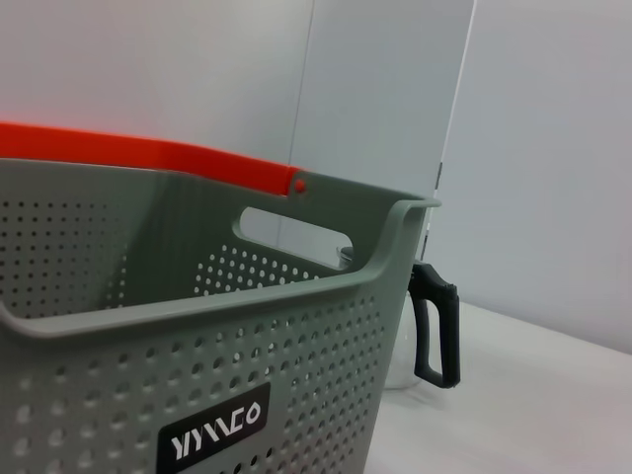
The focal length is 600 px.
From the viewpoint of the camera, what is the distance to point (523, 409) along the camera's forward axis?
0.574 metres

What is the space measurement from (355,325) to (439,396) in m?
0.297

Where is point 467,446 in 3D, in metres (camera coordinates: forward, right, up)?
(0.481, 0.125, -0.164)

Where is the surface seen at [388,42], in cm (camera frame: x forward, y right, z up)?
(75.3, 9.7, 24.7)

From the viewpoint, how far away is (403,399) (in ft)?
1.800

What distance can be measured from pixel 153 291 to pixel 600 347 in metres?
0.623

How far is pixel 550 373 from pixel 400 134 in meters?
0.363

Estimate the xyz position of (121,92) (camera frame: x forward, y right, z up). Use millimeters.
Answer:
(458, -142, 112)

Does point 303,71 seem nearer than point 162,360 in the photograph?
No

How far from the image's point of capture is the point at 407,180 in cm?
88.2

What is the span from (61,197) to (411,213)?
0.826ft

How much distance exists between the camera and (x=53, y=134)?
16.27 inches

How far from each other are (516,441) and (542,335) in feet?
1.179

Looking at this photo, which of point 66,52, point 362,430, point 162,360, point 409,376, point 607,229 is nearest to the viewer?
point 162,360

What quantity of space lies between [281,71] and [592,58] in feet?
1.583

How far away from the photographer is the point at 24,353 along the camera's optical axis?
0.545 ft

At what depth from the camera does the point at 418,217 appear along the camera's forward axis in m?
0.330

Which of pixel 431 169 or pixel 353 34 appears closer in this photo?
pixel 353 34

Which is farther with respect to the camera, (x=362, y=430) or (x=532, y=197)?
(x=532, y=197)

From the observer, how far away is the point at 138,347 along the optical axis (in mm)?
195

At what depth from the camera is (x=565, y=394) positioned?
62.9cm

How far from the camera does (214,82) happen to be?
53.2cm

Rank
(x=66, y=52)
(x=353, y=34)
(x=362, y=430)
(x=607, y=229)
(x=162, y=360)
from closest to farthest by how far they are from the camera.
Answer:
(x=162, y=360) < (x=362, y=430) < (x=66, y=52) < (x=353, y=34) < (x=607, y=229)
